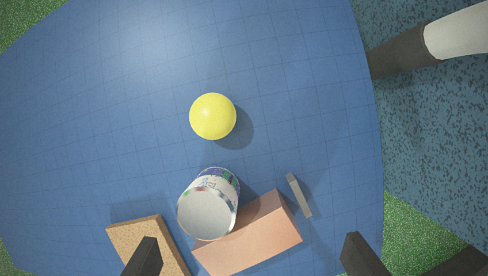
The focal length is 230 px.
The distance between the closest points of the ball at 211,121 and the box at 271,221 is 115 millimetres.
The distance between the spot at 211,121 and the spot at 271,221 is 152 millimetres.
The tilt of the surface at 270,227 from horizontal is 0°.
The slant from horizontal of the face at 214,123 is 22°.
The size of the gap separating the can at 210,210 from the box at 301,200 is 74 millimetres.
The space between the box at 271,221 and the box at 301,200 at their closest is 18 millimetres.
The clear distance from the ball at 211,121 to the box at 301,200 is 110 millimetres.
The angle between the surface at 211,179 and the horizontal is 90°.
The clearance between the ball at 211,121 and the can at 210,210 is 46 millimetres.
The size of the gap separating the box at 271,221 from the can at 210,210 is 11 millimetres.
